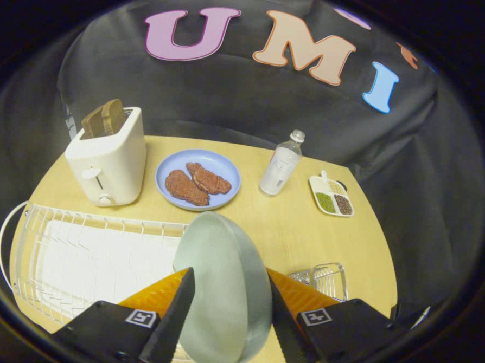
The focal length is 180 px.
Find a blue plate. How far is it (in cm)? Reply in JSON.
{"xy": [207, 157], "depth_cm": 50.1}
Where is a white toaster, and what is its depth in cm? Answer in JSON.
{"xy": [106, 159], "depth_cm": 23.6}
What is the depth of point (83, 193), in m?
0.342
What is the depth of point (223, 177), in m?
0.467
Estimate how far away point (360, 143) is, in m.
0.637
